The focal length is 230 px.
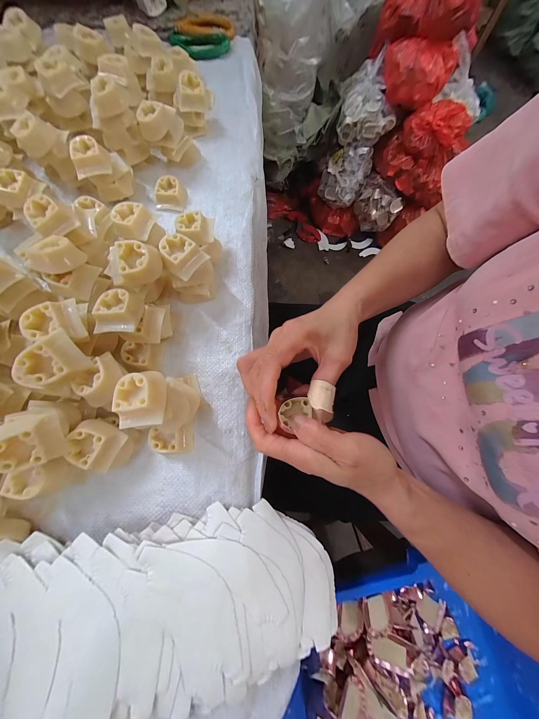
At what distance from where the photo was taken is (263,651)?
197 mm

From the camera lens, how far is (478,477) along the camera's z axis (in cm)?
19.4

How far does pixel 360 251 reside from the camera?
1.134m

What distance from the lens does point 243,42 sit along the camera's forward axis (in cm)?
39.2

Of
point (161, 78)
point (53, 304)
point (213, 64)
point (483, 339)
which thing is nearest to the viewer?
point (483, 339)

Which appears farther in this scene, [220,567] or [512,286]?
[220,567]

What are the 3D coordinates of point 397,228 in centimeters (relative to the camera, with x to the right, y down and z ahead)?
(57.9, -59.0, 105.7)

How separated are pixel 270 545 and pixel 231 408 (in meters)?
0.132

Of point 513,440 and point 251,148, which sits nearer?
point 513,440

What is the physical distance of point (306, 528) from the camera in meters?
0.233

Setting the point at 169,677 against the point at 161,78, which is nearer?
the point at 169,677

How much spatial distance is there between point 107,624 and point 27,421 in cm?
17.2

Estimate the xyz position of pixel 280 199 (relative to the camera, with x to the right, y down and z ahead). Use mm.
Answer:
(52, -758, 1108)

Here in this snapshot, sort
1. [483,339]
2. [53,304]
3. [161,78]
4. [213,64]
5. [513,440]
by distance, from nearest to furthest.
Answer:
[513,440] → [483,339] → [53,304] → [161,78] → [213,64]

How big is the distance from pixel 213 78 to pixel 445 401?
1.818 feet

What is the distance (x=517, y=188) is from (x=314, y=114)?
1.096 metres

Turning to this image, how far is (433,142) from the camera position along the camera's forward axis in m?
0.819

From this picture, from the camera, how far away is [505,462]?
0.165m

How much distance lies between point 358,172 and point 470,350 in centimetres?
111.3

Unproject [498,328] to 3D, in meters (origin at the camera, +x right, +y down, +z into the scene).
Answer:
(0.169, -0.023, 0.173)

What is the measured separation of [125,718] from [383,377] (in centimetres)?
37.7

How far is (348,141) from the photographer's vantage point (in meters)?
0.920

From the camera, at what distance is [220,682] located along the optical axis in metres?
0.185
